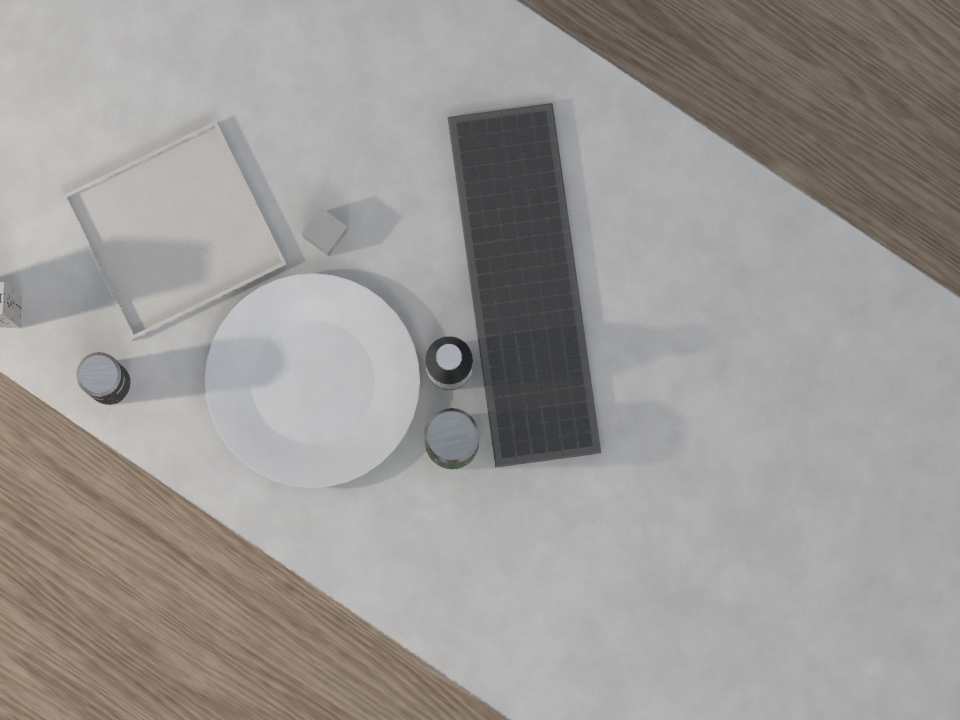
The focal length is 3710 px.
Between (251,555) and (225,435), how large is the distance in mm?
742

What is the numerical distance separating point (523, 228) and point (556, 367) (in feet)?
0.574

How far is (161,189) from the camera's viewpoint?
455.3 cm

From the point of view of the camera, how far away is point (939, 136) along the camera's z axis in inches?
207.91

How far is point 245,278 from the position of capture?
4543 millimetres

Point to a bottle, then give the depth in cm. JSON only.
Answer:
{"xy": [449, 363], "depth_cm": 439.4}

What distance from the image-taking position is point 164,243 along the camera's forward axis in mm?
4547

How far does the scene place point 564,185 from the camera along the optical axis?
455.8 centimetres

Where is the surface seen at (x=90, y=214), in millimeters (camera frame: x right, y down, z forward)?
(-477, -178, 4550)

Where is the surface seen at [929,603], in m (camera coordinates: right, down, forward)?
(0.546, 0.296, 4.513)

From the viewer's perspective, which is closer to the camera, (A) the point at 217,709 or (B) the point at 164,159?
(B) the point at 164,159

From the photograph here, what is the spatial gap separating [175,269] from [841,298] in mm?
816

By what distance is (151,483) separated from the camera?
206.04 inches

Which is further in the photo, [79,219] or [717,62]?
[717,62]

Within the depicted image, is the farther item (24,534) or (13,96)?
(24,534)

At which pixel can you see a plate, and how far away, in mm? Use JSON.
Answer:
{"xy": [312, 380], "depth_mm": 4531}

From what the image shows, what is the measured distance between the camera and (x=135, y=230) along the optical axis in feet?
14.922

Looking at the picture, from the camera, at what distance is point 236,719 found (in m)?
5.204

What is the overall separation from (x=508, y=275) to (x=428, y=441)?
25.5cm
